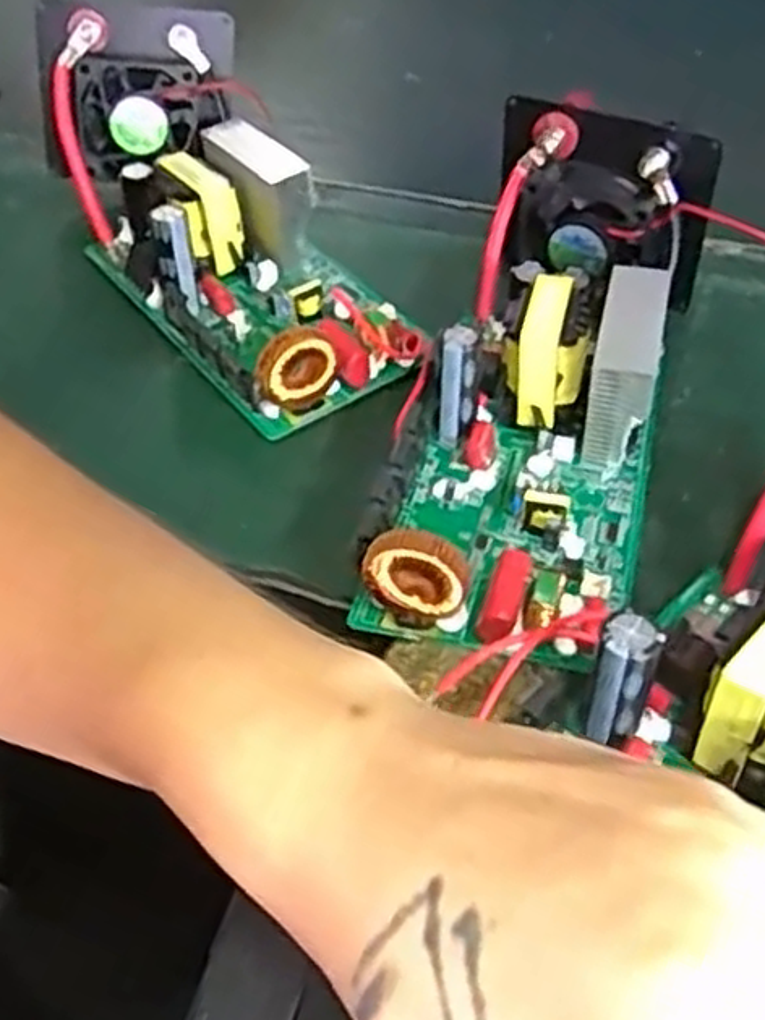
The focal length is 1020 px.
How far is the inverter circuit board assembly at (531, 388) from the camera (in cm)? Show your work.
Opposite edges: (594, 109), (469, 651)
Physical size: about 21.8 cm
Size in pixels = sqrt((594 - 469)^2 + (651 - 109)^2) = 556 px
Distance = focal length * physical size / size in pixels = 1020 * 21.8 / 556 = 40.0 cm
